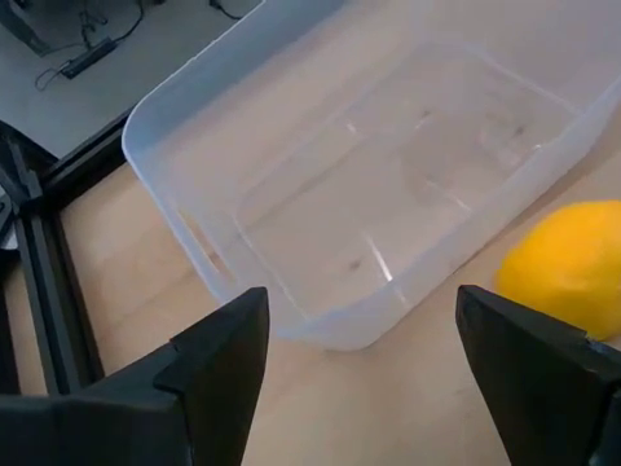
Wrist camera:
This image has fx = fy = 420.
Distance from pixel (x=463, y=445) to pixel (x=466, y=255)? I need it in mm.
80 millimetres
depth from camera for pixel (x=20, y=410)
I need it in mm.
36 millimetres
Say whether pixel (x=9, y=288) is located less than 360 millimetres from the camera that shot this. (Y/N)
Y
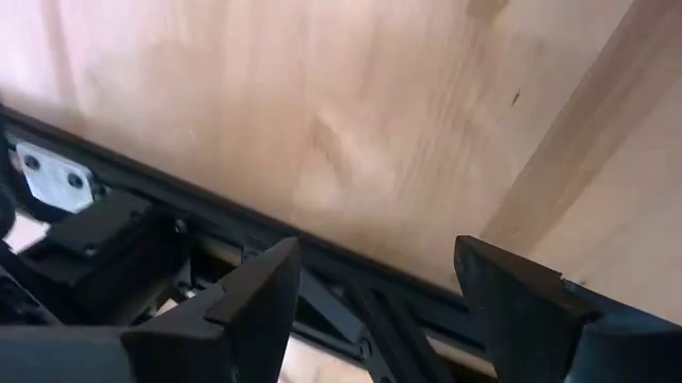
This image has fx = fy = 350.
Distance from pixel (x=571, y=36) to pixel (x=465, y=135)? I need it in mm.
47 millimetres
depth from camera for pixel (x=434, y=125)
I need it in mm.
143 millimetres
Say whether pixel (x=659, y=251) is located less than 70 millimetres from the camera that shot this. (Y/N)
N
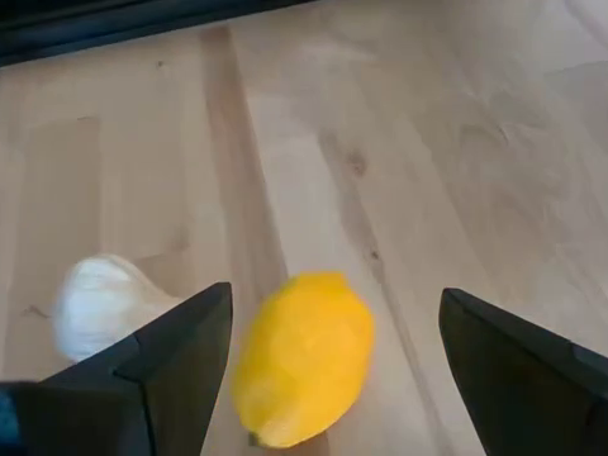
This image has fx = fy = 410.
Distance from pixel (x=85, y=305) to pixel (x=25, y=376)? I need it in mm.
65 millimetres
depth from camera for pixel (x=395, y=270)
I need it in mm.
200 millimetres
Say whether pixel (x=386, y=248) is located less than 400 millimetres from the camera that shot this. (Y/N)
Y
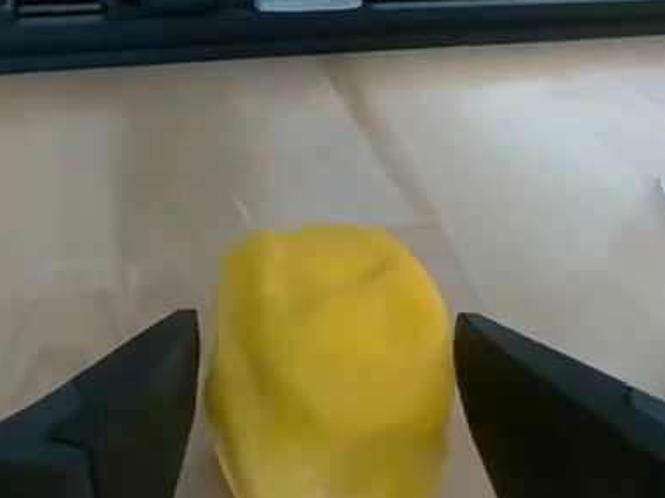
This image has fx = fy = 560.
Distance from pixel (x=660, y=207) to pixel (x=167, y=231)? I need it in mm.
157 millimetres
depth from camera for pixel (x=660, y=207)
I need it in mm.
193 millimetres
Say whether pixel (x=122, y=221) is located less than 70 millimetres from the camera that shot this. (Y/N)
N
